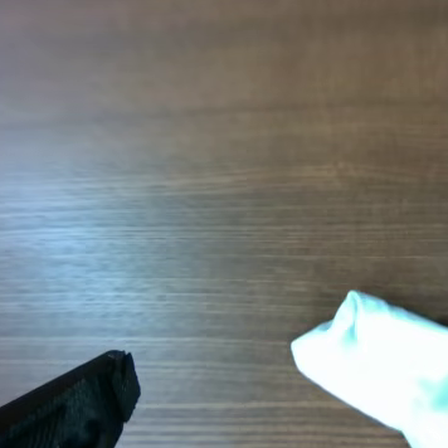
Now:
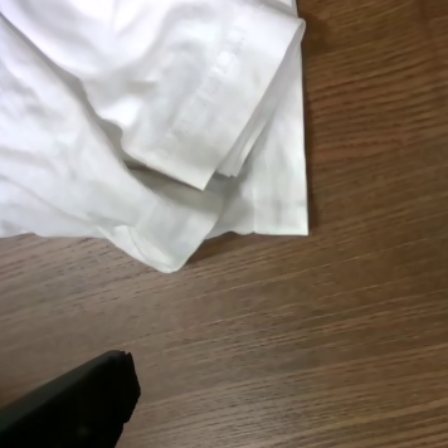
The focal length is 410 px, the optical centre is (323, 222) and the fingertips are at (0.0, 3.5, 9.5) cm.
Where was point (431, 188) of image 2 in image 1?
[443, 218]
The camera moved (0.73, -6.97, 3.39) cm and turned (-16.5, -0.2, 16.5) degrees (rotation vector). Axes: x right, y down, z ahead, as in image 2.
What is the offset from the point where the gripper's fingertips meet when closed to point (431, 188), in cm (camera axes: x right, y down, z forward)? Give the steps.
In image 1: (443, 218)
Lens distortion: small
With the camera's turn undone = (443, 218) rotated by (16.5, 0.2, -16.5) degrees = (428, 61)
Parallax in y = 61 - 188 = -127 px
Pixels from centre = 61 - 222 = -161 px
Depth = (focal length × move down - pixels from centre × move ahead) / parallax = (410 × (-6.97) - (-161) × 3.39) / (-127) = (-2857.7 - (-545.79)) / (-127) = -2311.91 / (-127) = 18.2 cm
Right of the camera = (x - centre x) × depth / focal length = (431 - 323) × 18.2 / 410 = 4.8 cm
Down from the camera = (y - centre y) × depth / focal length = (188 - 222) × 18.2 / 410 = -1.5 cm
Offset = (right, down, depth) - fingertips = (4.8, -1.5, 18.2) - (0.0, 3.5, 9.5) = (4.8, -5.0, 8.7) cm
Between the fingers? no
